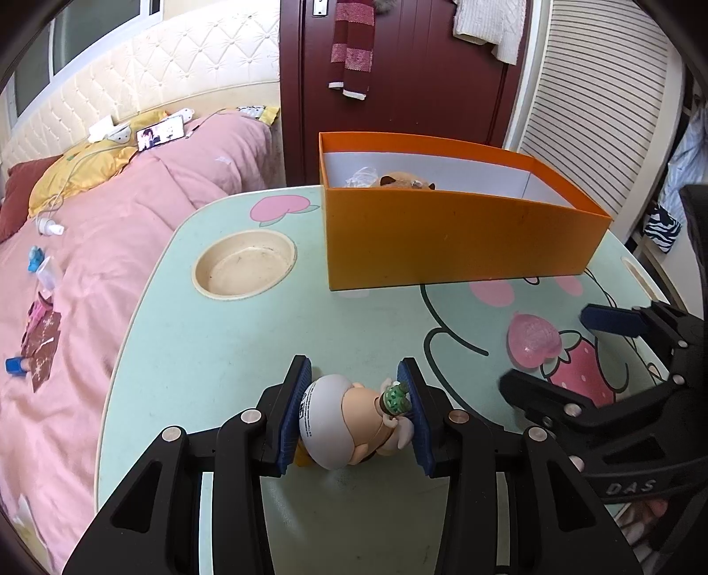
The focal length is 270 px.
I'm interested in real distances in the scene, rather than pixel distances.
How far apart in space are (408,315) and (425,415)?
0.084m

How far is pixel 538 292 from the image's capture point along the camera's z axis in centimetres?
17.6

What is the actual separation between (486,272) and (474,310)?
0.034 meters

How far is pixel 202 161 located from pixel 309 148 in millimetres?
507

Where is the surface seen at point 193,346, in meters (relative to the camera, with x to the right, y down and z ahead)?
(-0.090, 0.029, 0.134)

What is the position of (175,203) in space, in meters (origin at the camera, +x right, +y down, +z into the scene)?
(-0.264, -0.139, 0.327)

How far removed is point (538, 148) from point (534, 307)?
2.856ft

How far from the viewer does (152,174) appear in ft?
1.293

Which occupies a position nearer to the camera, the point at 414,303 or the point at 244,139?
the point at 414,303

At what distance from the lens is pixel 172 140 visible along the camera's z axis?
1.828 ft

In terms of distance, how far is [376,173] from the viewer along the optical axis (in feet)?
0.778

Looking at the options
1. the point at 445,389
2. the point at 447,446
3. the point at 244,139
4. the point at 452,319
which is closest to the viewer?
the point at 447,446

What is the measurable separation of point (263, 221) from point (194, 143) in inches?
19.36

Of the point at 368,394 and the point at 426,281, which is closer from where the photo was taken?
the point at 368,394

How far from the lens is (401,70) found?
2.050 feet

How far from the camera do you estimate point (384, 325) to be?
0.497ft

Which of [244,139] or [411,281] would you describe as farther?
[244,139]

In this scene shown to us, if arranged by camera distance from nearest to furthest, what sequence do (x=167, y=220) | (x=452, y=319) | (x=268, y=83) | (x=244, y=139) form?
(x=452, y=319)
(x=167, y=220)
(x=244, y=139)
(x=268, y=83)

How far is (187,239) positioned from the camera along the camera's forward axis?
0.682 feet

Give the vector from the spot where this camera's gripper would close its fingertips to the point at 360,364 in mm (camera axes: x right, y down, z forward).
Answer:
(5, -1, 3)

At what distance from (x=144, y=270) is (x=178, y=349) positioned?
0.199 metres

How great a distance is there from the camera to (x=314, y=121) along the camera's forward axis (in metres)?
0.756

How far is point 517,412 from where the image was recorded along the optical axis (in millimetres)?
112

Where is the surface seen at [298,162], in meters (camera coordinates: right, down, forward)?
(-0.189, -0.474, 0.863)

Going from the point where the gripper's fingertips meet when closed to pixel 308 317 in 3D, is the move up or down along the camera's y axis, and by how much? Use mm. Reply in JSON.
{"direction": "up", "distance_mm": 23}

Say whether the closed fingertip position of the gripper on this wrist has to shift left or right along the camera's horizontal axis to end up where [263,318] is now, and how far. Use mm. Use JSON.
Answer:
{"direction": "left", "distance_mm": 51}

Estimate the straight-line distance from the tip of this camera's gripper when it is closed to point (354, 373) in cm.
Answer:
0.3
